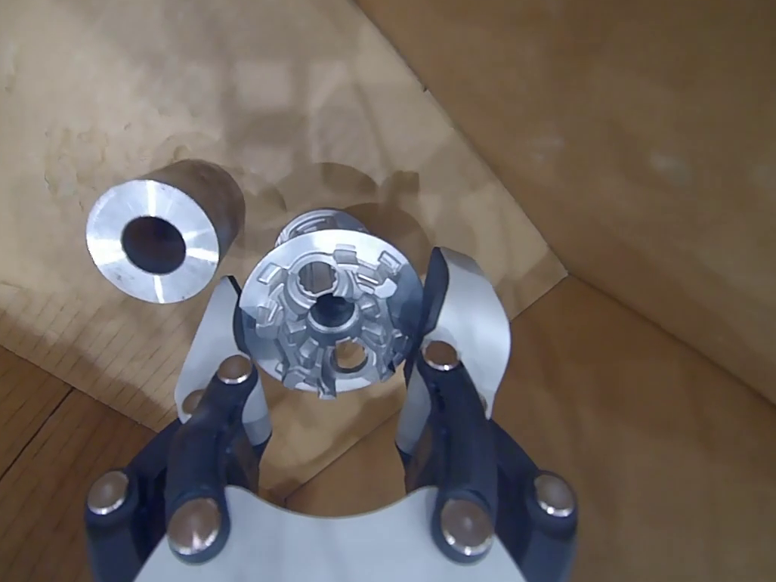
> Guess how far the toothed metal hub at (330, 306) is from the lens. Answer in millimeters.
The camera is separated from the toothed metal hub at (330, 306) by 113mm.
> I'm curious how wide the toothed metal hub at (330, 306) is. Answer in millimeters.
The true width of the toothed metal hub at (330, 306) is 51mm.
